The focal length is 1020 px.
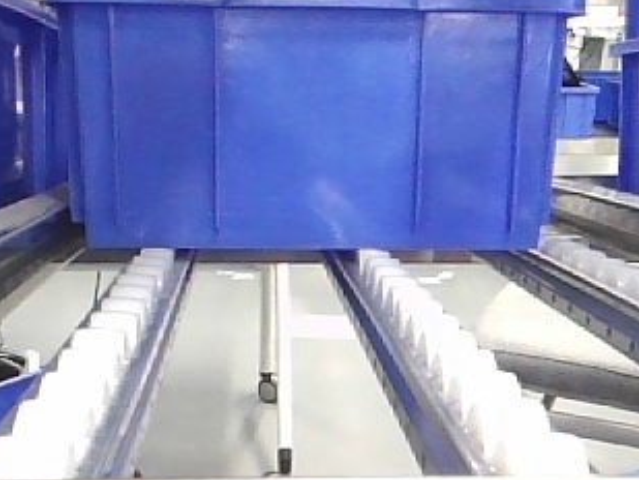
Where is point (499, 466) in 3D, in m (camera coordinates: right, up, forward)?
(0.055, -0.069, 0.310)

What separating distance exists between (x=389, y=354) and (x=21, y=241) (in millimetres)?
283

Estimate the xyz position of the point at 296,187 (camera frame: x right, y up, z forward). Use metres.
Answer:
(-0.016, 0.036, 0.697)

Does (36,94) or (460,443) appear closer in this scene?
(460,443)

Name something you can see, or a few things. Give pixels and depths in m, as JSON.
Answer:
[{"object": "white roller tracks", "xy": [94, 383], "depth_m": 0.373}]

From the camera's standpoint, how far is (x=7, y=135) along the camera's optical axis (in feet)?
2.615

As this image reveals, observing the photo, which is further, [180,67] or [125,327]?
[180,67]

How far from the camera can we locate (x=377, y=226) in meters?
0.710

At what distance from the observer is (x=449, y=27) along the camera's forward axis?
0.688m

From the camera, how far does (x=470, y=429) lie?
1.141ft

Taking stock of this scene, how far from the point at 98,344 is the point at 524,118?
390 millimetres

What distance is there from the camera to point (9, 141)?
804 mm

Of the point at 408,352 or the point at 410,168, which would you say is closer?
the point at 408,352

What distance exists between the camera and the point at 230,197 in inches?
27.31

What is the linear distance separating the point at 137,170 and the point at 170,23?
9.7cm

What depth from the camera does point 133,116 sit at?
676 millimetres

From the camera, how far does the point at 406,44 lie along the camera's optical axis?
0.684 metres

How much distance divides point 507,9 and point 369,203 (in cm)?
15.6
